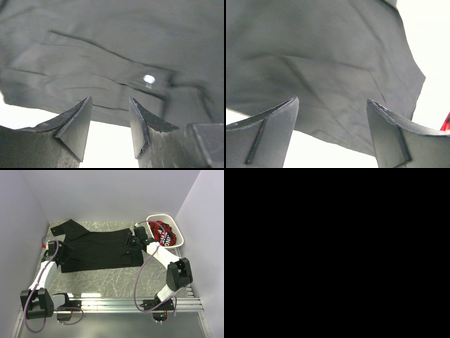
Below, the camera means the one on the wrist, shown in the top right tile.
the dark fabric at (x=324, y=63) left-right offset: 22 mm to the left
tool tip to the dark fabric at (x=324, y=63) along axis: 121 mm
